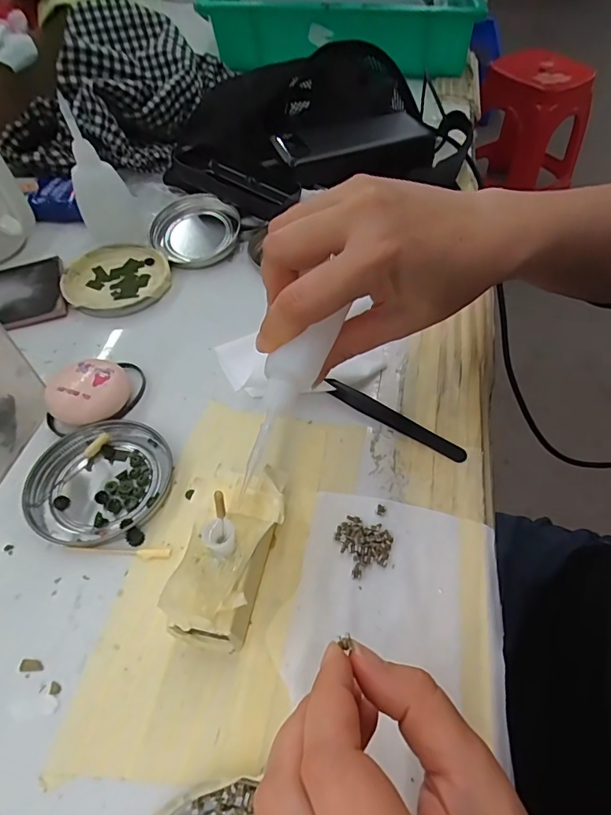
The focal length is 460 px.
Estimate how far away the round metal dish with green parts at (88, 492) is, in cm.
27.6
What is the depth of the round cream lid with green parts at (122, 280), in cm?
37.5
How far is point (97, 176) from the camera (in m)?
0.36
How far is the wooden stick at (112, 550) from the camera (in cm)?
25.3
